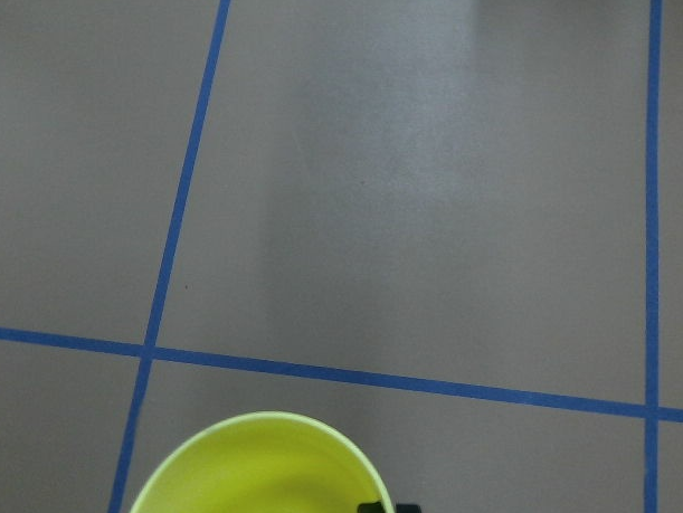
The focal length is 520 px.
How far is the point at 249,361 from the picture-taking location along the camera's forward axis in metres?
0.421

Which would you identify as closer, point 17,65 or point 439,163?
point 439,163

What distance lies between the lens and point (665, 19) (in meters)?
0.471

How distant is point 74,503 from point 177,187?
267mm

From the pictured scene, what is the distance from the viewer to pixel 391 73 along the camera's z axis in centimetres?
47.3

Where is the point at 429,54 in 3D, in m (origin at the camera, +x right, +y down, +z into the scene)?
(0.082, -0.187, 0.475)

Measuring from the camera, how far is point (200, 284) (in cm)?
43.7

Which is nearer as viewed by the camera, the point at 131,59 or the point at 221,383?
the point at 221,383

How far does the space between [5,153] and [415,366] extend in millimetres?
414

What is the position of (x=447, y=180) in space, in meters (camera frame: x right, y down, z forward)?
(0.092, -0.066, 0.447)

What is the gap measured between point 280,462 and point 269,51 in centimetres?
38.9

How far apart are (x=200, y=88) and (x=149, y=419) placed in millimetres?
294

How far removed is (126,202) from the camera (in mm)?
456

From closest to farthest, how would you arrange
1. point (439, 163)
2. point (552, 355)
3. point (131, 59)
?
point (552, 355)
point (439, 163)
point (131, 59)

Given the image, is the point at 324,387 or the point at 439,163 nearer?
the point at 324,387

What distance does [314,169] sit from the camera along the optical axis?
455mm

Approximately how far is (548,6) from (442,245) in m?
0.255

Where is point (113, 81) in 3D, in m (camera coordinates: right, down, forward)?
(-0.214, -0.165, 0.484)

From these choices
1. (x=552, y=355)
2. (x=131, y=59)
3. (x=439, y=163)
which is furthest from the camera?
(x=131, y=59)

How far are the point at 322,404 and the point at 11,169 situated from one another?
351 millimetres

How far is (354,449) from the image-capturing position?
0.187 meters

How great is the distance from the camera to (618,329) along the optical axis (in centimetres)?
41.3

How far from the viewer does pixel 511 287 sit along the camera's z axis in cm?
42.4
